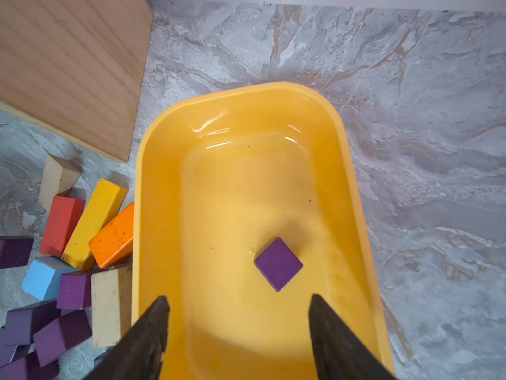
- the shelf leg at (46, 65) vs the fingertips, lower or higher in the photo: higher
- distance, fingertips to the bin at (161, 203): 0.120 m
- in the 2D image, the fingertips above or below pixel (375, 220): below
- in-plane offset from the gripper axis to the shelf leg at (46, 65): 0.144 m to the left, then 0.092 m up
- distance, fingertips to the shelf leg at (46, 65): 0.208 m
